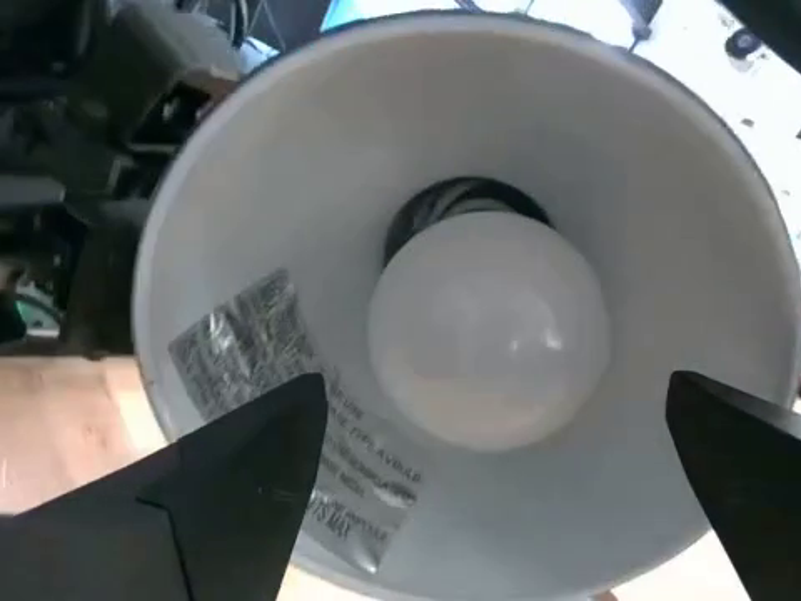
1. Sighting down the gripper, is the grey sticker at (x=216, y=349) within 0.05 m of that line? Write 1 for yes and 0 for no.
0
